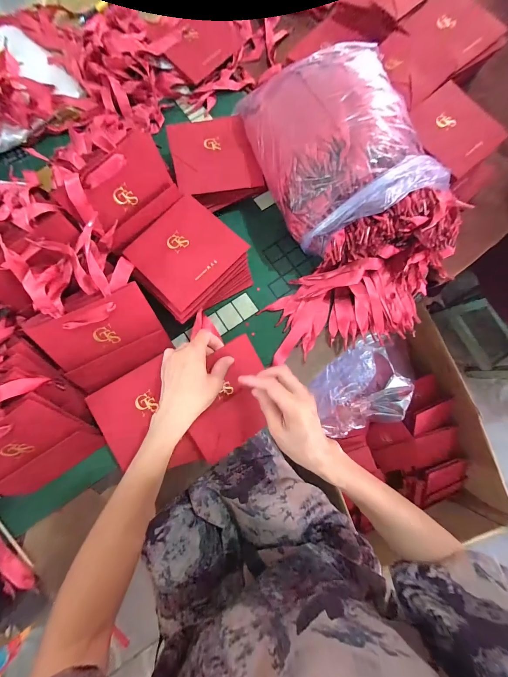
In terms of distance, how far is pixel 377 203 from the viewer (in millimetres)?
339

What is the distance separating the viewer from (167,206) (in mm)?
405

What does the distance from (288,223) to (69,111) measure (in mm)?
485

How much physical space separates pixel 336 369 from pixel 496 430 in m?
0.67

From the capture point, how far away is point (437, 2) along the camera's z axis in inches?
19.86

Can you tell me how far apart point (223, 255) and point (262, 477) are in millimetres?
359

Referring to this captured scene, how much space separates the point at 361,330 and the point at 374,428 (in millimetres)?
518

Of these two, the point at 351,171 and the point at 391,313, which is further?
the point at 391,313

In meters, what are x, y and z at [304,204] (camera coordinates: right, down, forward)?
(0.070, -0.186, 0.369)

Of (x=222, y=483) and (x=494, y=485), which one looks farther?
(x=494, y=485)

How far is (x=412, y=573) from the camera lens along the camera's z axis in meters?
0.30

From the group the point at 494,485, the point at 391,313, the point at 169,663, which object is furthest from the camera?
the point at 494,485

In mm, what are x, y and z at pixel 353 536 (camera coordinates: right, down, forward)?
(173, 345, 462)

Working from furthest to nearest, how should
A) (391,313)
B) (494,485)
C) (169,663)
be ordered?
(494,485)
(391,313)
(169,663)

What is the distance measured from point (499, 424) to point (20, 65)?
1.56 meters

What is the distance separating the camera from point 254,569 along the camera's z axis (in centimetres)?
40.8

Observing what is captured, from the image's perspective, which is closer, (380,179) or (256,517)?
(380,179)

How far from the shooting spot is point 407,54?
483 mm

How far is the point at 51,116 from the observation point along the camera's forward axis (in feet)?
1.60

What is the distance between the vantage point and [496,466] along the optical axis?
65.0 cm

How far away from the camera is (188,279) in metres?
0.39

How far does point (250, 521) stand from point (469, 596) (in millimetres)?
291

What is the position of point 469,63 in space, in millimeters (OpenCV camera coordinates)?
(386, -493, 477)
